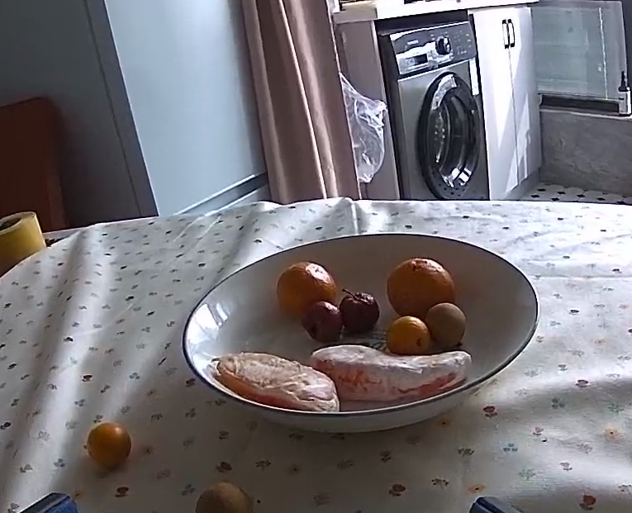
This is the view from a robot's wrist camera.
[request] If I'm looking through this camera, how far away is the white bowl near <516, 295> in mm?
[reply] 358
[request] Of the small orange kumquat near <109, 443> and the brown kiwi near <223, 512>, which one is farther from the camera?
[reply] small orange kumquat
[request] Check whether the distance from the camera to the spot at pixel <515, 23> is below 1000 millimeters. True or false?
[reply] False.
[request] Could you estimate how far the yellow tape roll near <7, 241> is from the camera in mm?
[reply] 629
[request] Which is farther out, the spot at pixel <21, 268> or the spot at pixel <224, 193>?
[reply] spot at pixel <224, 193>
